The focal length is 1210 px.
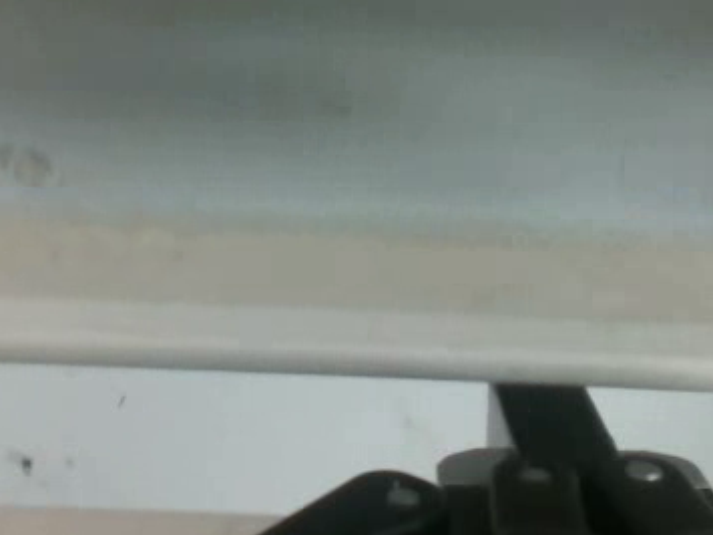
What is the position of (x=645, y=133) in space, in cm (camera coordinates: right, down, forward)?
(9.2, -4.3, 38.7)

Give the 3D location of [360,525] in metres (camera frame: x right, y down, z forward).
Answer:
(0.000, 0.027, 0.128)

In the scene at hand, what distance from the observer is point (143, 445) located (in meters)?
0.37

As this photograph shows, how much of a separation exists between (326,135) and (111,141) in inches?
2.74

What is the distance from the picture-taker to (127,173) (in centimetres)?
38.8

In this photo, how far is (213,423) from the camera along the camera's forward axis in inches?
14.45

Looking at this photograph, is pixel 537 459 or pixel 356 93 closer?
pixel 537 459

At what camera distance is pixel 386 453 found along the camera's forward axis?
0.36 meters

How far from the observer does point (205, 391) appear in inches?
14.51

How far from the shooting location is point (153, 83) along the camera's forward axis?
39.4 cm

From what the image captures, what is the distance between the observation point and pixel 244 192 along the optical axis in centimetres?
38.6

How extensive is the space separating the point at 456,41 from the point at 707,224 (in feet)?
0.32

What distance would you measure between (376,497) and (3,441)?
25.8 centimetres

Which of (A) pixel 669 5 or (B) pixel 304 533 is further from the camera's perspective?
(A) pixel 669 5

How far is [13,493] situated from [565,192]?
0.19m

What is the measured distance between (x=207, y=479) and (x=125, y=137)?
113mm

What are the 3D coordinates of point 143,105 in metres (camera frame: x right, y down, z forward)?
(-0.069, -0.053, 0.392)

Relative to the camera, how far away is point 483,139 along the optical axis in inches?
15.29

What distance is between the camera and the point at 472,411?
1.206 feet

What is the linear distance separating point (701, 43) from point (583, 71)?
0.04 metres

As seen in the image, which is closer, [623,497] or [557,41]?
[623,497]
